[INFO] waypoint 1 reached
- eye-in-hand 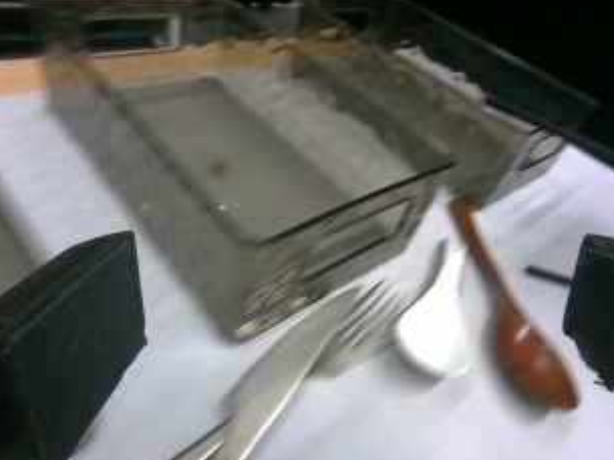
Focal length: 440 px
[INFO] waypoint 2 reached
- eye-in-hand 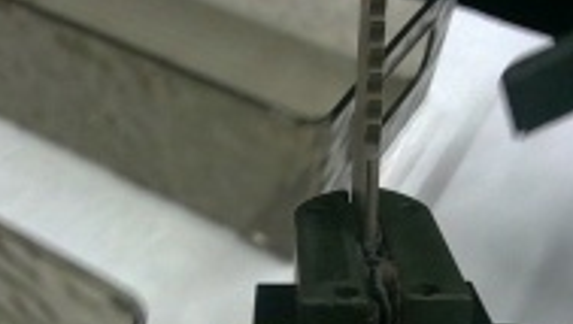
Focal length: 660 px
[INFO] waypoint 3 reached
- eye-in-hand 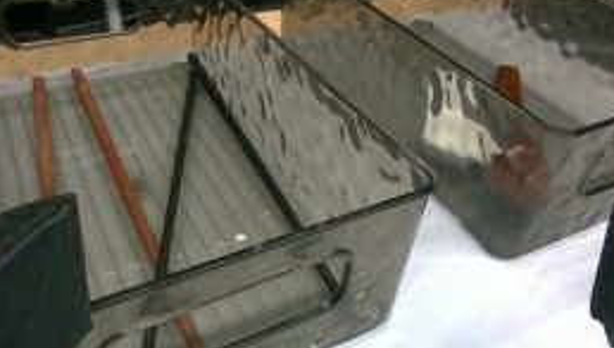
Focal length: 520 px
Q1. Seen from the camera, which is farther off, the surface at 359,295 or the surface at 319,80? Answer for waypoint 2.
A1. surface at 319,80

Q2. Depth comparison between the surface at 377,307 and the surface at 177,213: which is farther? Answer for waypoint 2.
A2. surface at 177,213

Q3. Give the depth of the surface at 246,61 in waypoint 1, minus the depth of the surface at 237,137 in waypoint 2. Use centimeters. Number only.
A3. 13.1

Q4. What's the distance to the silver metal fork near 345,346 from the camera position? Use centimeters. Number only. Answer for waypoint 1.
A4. 23.3

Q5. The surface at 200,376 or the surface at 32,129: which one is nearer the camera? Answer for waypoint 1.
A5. surface at 200,376

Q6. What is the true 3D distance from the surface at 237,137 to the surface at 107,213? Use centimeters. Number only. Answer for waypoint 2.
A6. 8.1

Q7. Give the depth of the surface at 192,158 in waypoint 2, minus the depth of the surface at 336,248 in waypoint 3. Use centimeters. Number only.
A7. 10.2

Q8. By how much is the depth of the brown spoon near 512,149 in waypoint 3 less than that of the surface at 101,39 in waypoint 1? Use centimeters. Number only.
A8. 10.6

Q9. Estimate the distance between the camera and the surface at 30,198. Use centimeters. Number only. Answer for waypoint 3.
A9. 26.2

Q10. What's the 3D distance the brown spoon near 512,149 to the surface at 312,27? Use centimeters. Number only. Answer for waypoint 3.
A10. 18.5

